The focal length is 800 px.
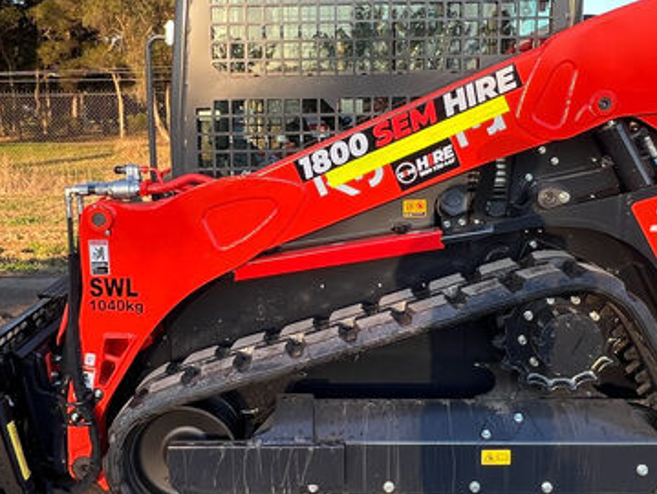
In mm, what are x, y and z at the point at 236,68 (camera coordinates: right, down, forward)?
(-431, -842, 3713)

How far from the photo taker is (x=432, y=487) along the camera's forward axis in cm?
307

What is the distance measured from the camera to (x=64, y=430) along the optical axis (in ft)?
11.0

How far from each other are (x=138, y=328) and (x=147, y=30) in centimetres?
2194

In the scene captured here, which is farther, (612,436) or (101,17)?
(101,17)

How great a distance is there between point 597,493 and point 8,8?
35.5m

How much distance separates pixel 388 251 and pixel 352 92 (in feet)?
2.89

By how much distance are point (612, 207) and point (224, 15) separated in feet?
6.33

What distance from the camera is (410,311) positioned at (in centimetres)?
300

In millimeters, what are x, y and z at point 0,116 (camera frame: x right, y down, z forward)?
(-10447, -4177, 25022)

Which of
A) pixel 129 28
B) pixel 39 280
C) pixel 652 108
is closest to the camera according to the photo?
pixel 652 108

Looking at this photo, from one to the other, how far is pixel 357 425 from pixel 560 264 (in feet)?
3.24

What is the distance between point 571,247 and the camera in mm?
3246

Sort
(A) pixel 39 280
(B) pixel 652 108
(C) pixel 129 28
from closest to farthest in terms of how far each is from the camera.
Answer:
(B) pixel 652 108 → (A) pixel 39 280 → (C) pixel 129 28

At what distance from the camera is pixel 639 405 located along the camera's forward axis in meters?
3.19

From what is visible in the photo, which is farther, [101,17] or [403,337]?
[101,17]

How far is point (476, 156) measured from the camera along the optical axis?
304cm

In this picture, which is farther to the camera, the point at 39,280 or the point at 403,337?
the point at 39,280

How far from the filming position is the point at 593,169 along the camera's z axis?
3145 mm

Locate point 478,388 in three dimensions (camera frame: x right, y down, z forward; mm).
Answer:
(627, 591, 3373)

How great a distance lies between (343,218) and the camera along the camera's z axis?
315cm

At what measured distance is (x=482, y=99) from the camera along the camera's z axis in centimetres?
297

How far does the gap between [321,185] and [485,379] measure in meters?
1.08
